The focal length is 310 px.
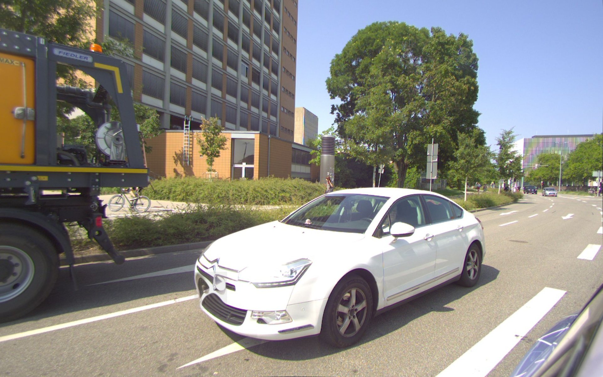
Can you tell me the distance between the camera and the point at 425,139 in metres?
29.4

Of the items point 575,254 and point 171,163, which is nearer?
point 575,254

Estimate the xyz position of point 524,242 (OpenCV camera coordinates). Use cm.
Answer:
(614, 149, 844)

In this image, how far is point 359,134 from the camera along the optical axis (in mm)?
13225

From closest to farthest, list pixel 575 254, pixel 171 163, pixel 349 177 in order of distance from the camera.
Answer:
pixel 575 254 < pixel 171 163 < pixel 349 177

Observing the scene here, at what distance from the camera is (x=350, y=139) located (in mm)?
14174

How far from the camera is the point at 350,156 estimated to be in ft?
45.8

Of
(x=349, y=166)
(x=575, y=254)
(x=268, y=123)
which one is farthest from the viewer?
(x=268, y=123)

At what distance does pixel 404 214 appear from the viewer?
5060mm

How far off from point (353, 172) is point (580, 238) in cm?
3566

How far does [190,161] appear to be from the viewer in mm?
26695

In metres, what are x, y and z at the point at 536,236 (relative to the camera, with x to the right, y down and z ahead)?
(7.25, 1.51, 9.43)

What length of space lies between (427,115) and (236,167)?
63.7 feet

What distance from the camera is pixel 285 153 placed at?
29584 millimetres

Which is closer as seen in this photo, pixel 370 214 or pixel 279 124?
pixel 370 214

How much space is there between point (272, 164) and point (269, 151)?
52.9 inches

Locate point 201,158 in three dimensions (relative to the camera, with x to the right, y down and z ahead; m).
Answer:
(-8.14, -2.15, 26.46)

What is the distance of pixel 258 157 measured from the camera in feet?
82.6

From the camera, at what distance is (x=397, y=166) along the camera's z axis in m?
41.1

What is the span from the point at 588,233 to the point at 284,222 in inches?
449

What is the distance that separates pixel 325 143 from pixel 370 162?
763 cm

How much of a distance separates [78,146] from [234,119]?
39.4 m

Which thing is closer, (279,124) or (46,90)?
(46,90)
